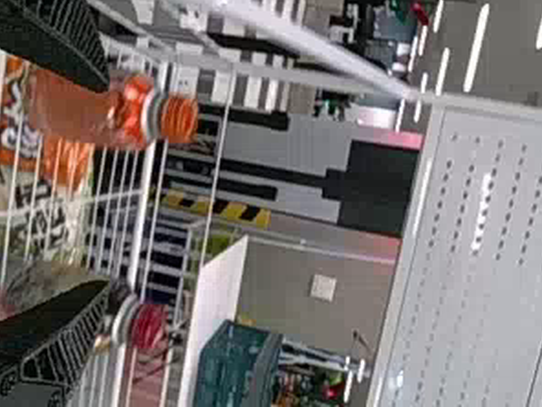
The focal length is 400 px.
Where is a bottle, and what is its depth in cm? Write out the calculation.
Location: (121, 118)
Opposite edges: (108, 145), (113, 84)
Apparent span = sqrt((113 - 108)**2 + (145 - 84)**2) = 61 px
True span ~ 4.5 cm
Depth = focal length * true span / apparent span = 400 * 4.5 / 61 = 29.5 cm
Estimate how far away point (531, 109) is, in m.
0.442
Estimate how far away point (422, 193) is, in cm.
46.4
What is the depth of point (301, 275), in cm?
219.0
